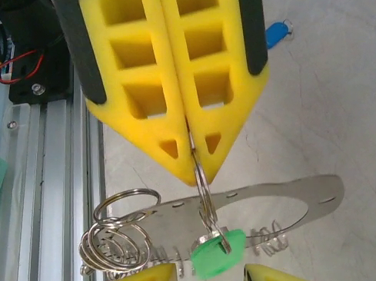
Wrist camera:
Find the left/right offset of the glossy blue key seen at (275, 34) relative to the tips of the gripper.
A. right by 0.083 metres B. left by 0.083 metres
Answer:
A
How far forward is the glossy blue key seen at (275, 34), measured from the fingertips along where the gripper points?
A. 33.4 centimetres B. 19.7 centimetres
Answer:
A
